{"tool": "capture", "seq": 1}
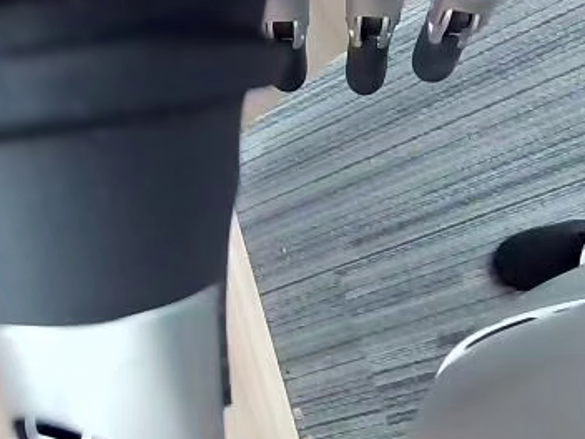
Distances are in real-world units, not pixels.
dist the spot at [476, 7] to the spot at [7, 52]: 13 centimeters
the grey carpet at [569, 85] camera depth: 54 centimeters
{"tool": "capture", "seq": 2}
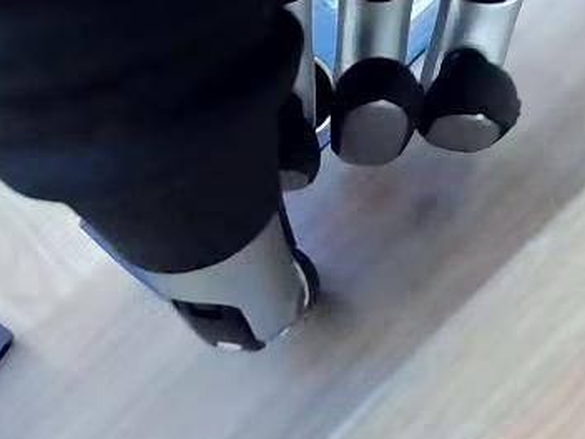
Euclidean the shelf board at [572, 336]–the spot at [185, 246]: 7 centimeters
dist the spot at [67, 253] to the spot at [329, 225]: 30 centimeters
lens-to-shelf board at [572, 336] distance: 9 centimeters
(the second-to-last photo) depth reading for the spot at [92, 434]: 6 centimeters
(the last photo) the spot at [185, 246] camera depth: 6 centimeters
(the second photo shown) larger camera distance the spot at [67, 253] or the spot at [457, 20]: The spot at [67, 253]
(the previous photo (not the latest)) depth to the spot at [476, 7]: 14 centimeters
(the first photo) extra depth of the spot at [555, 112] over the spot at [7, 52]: 49 centimeters
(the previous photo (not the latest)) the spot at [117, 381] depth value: 6 centimeters
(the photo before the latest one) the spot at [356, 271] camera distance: 62 centimeters
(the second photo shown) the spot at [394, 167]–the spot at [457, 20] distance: 4 centimeters
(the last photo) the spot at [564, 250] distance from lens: 8 centimeters
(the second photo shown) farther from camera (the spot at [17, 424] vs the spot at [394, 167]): The spot at [17, 424]
